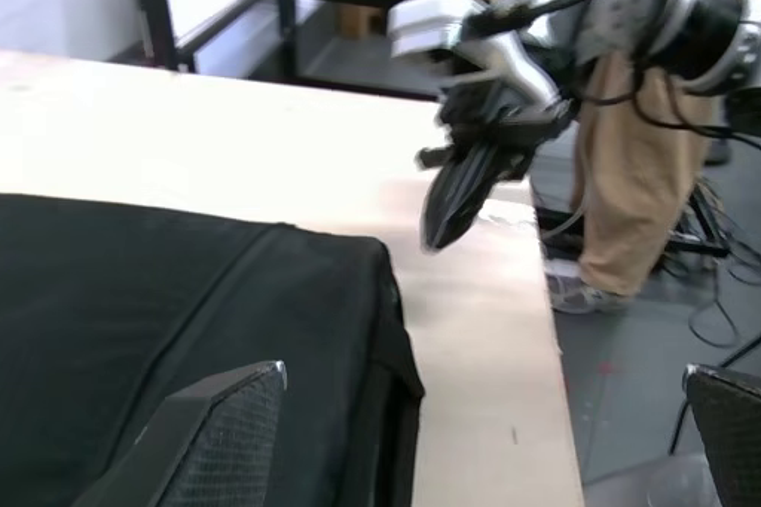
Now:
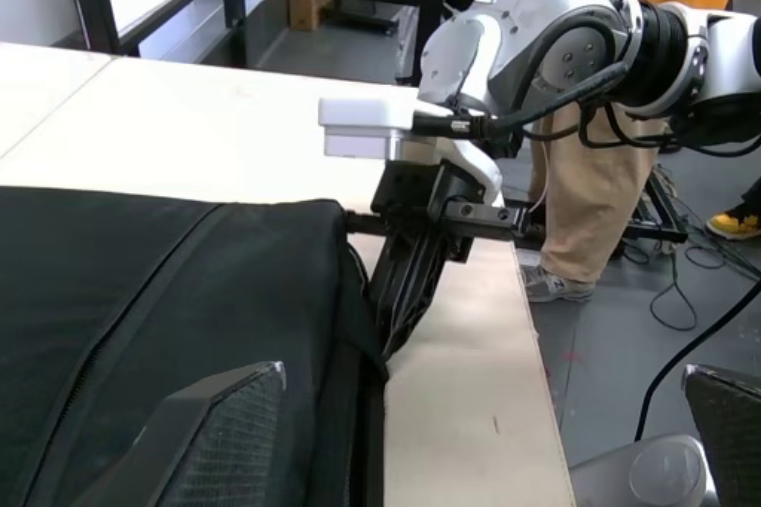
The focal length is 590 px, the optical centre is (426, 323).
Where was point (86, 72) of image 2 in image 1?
[147, 88]
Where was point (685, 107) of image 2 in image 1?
moved
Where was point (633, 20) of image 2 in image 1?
moved
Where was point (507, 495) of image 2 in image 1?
[521, 504]
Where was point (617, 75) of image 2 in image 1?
moved
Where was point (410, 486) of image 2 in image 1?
[432, 491]
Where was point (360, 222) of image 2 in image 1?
moved
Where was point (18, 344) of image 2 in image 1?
[90, 347]
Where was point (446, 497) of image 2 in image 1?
[464, 503]
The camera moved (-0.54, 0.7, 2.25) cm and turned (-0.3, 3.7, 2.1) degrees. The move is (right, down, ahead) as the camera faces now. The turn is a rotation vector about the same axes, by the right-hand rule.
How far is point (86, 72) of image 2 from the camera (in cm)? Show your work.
Match in image 1: (147, 88)
Lens distortion: small
Corrected for the turn = (147, 88) rotated by (0.3, -3.7, -2.1) degrees = (89, 88)
Shift in y = 88 - 72 = 16 px
Pixels from centre = 88 - 323 = -235 px
Depth = (focal length * move down - pixels from centre * move ahead) / shift = (590 * 0.7 - (-235) * 2.25) / 16 = (413 - (-528.75)) / 16 = 941.75 / 16 = 58.9 cm
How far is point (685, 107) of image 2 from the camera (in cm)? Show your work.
Match in image 1: it moved, so can't triangulate
Depth ~ 34.7 cm
